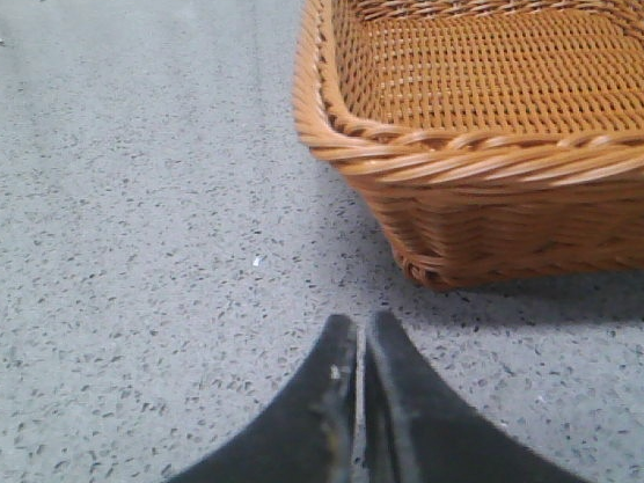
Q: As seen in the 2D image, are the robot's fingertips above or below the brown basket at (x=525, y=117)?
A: below
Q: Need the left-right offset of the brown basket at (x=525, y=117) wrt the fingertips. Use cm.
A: right: 8.7
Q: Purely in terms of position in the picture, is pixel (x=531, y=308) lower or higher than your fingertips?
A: higher
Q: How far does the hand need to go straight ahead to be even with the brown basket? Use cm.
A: 18.9
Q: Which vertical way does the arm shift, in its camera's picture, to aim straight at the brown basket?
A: up
